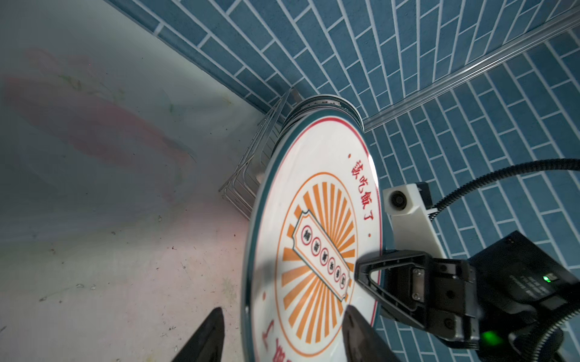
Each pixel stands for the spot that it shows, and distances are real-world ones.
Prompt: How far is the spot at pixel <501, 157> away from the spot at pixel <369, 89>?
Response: 409 millimeters

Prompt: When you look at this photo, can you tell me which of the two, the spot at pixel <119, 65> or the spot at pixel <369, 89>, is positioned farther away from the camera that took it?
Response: the spot at pixel <369, 89>

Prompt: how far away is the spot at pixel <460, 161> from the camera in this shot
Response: 629 millimeters

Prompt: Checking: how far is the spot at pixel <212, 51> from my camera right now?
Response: 401 millimeters

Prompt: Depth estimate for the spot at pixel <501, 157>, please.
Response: 576 millimeters

